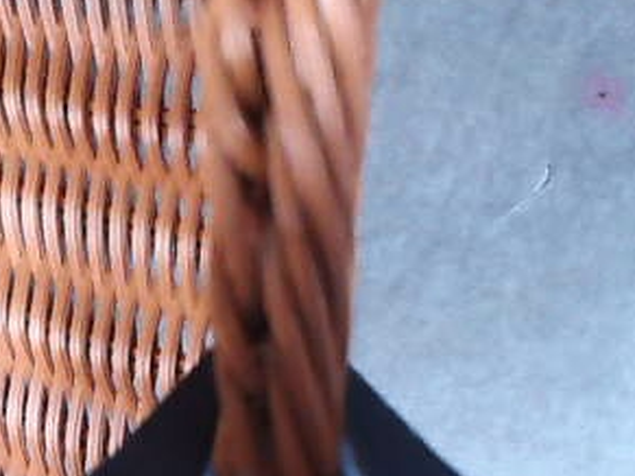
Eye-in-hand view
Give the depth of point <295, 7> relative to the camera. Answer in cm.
I'd say 8.7cm.
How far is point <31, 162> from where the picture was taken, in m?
It's roughly 0.184m from the lens.
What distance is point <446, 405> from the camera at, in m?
Its depth is about 0.295m.
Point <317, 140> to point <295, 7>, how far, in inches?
0.5in or so.
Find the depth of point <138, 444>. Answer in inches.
I'd say 3.9in.
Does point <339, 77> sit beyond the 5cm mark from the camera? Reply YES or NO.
YES.
